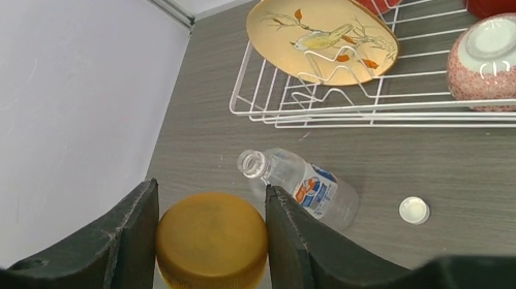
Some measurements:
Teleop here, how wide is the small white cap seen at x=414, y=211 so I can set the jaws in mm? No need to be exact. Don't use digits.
thirty-three millimetres
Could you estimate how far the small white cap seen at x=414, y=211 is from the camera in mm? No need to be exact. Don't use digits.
four hundred seventy-two millimetres
